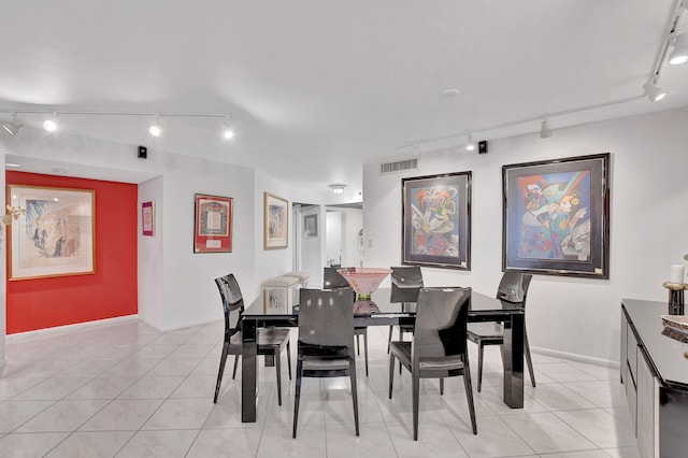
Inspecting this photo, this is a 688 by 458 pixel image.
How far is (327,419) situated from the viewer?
2.31 meters

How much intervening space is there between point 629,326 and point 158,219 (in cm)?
500

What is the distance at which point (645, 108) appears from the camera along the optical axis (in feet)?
9.59

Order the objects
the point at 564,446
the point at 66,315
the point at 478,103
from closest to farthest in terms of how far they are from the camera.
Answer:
1. the point at 564,446
2. the point at 478,103
3. the point at 66,315

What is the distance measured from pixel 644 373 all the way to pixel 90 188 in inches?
233

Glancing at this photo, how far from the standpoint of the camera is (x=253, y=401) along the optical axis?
227 cm

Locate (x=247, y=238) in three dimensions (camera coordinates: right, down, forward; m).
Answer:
(-1.54, 0.15, 5.20)

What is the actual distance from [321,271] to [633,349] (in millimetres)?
6403

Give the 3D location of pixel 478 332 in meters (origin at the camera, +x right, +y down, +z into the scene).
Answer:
(1.18, 0.91, 2.85)

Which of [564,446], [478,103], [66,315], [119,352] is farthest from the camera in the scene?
[66,315]

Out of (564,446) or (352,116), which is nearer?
(564,446)

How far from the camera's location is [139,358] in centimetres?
345

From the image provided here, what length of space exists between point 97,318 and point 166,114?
135 inches

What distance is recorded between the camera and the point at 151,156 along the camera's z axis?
4172 millimetres

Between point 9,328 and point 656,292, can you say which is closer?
point 656,292

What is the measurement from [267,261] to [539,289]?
4.23m

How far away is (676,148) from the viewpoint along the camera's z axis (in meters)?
2.93

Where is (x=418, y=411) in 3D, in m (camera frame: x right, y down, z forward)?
(0.52, 1.27, 2.25)

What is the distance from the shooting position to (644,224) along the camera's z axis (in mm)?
3049

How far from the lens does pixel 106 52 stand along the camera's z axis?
1966 millimetres

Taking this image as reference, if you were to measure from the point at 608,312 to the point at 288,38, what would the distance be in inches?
148

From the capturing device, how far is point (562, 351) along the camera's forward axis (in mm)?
3439
